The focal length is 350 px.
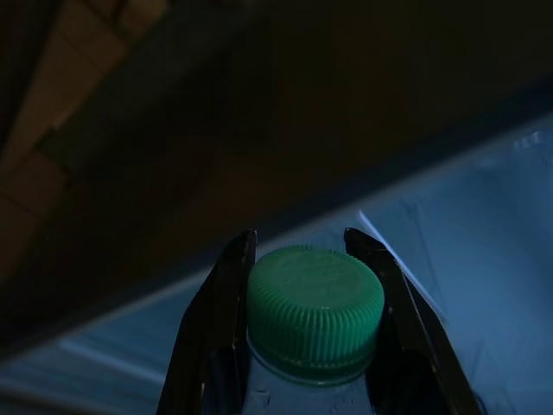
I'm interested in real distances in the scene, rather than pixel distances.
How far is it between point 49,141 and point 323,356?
101.8cm

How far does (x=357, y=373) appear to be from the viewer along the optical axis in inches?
2.65

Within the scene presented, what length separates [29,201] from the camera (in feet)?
2.828

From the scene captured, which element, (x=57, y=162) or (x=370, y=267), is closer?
(x=370, y=267)

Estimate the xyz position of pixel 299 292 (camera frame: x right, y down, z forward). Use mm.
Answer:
(4, 16, 66)

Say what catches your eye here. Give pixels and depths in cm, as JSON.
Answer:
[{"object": "green cap", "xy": [315, 310], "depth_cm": 6.2}]

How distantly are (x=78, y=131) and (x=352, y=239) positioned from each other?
0.898 m

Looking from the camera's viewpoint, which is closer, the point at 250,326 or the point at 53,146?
the point at 250,326

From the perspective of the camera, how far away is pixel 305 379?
6.5 cm

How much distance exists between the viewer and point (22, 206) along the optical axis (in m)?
0.879

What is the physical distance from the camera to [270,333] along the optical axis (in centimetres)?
6.6

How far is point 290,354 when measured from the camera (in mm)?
64

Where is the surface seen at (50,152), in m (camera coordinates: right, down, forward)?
(-0.562, -0.132, 0.863)

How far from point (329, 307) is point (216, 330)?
22mm

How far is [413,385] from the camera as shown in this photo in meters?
0.064

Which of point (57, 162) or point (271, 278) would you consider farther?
point (57, 162)

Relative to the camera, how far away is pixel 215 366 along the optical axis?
64 millimetres
